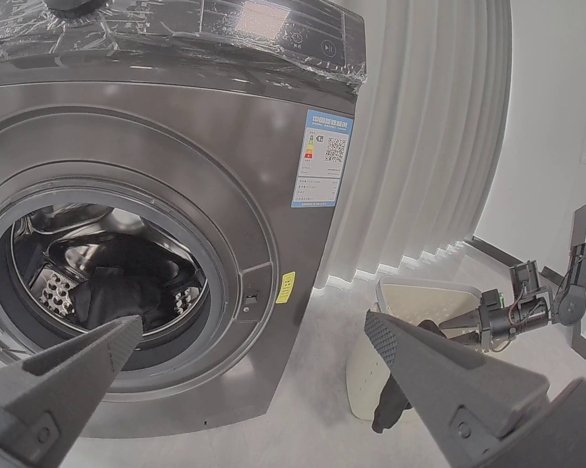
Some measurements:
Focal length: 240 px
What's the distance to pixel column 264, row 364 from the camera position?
approximately 411mm
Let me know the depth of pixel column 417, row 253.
approximately 1459mm
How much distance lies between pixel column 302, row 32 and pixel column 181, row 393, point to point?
approximately 553mm
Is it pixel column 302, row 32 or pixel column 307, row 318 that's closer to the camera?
pixel column 302, row 32
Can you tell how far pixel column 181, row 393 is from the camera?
approximately 359mm
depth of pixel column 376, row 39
approximately 649mm
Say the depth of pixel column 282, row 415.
approximately 574mm
